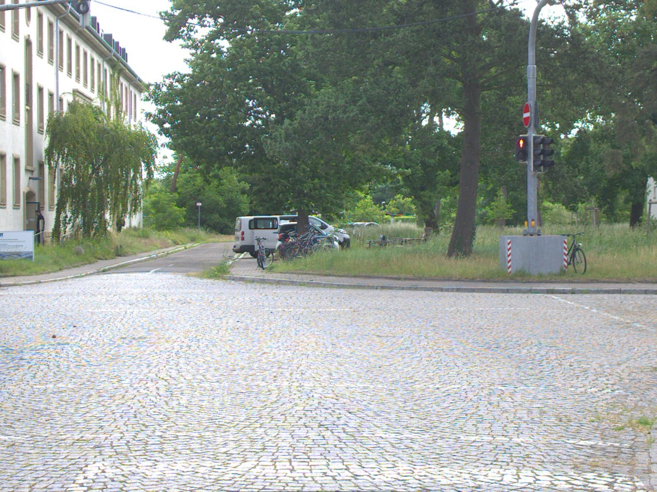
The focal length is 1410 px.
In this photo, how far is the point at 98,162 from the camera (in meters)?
64.5

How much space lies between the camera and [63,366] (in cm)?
1446

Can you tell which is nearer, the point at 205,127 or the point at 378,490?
the point at 378,490

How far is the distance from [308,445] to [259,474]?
93cm

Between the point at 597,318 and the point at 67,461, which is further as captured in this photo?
the point at 597,318

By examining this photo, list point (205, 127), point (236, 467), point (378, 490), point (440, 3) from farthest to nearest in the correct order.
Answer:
point (205, 127), point (440, 3), point (236, 467), point (378, 490)

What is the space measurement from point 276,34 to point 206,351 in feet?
123

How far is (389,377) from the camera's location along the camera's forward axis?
44.2 feet

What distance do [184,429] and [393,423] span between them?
1592mm

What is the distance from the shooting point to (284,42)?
5158cm

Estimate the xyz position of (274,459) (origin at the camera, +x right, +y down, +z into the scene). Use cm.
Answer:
(-34, 134, 884)

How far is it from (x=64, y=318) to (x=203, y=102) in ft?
111

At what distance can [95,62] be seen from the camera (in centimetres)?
7788

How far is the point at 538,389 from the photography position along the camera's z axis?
12699 mm

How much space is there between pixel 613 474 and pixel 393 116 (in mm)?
33251

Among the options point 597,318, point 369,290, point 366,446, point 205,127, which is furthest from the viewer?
point 205,127

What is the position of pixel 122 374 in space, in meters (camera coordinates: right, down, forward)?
(-1.97, 1.22, 13.43)

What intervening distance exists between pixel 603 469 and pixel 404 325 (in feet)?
36.4

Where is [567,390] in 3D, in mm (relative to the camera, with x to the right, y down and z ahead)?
(2167, 1303, 12769)

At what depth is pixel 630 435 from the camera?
34.0ft

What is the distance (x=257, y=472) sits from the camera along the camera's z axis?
841cm

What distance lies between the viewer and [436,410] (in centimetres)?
1122

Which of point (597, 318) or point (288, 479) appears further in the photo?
point (597, 318)
